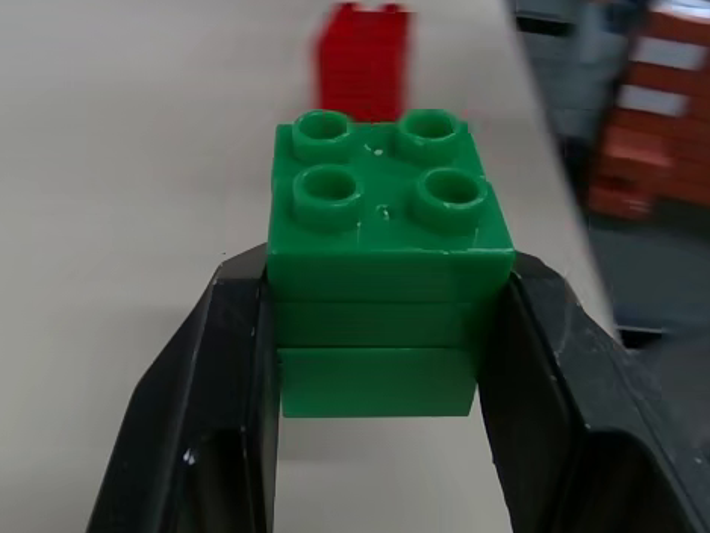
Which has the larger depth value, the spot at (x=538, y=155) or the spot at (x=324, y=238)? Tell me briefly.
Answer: The spot at (x=538, y=155) lies farther out.
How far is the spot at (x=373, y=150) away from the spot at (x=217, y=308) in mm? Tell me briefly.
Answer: They're about 38 mm apart.
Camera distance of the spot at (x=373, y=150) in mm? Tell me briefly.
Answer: Its depth is about 96 mm.
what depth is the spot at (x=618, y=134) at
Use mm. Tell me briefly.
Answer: Roughly 1088 mm from the viewpoint.
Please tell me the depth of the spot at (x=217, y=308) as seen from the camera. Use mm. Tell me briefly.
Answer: Roughly 73 mm from the viewpoint.
